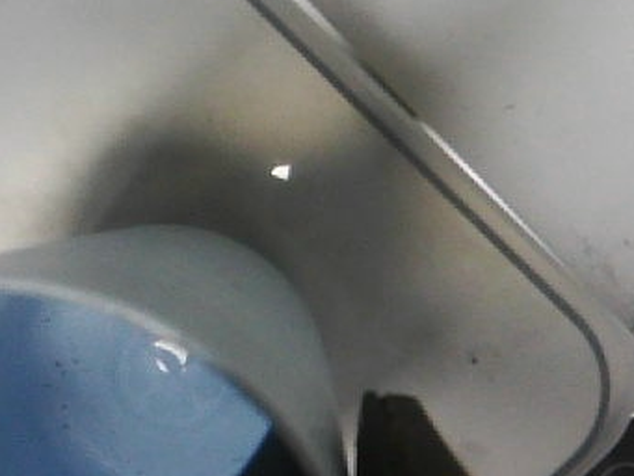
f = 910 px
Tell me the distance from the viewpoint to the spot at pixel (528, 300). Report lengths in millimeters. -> Looks like 168 mm.
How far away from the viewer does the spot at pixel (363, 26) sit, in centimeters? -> Roughly 19.7 cm from the viewpoint.
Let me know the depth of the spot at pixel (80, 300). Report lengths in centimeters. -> Around 14.8 cm.
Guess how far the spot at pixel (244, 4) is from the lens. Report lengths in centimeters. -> Close to 16.2 cm.
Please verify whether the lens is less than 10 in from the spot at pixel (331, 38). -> yep
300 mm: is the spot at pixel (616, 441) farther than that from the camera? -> nope
